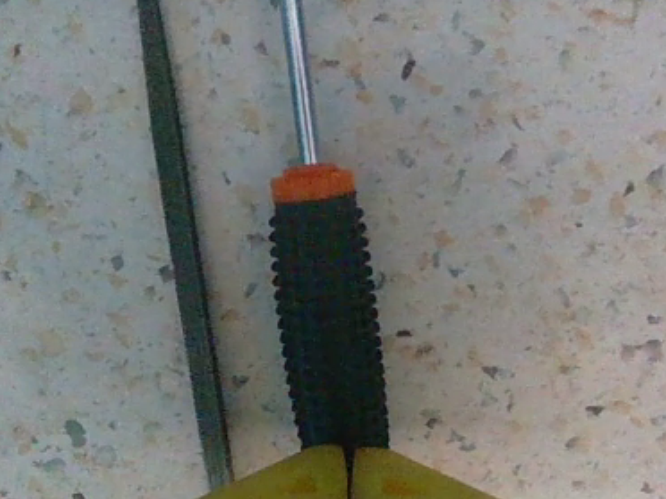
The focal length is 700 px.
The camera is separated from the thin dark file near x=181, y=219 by 10.0 centimetres.
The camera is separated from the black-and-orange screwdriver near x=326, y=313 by 8.8 centimetres.
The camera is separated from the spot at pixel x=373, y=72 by 9.6 centimetres.
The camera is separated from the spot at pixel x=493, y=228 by 9.8 centimetres.
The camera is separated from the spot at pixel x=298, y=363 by 9.0 centimetres.
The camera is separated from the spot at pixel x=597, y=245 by 9.8 centimetres.
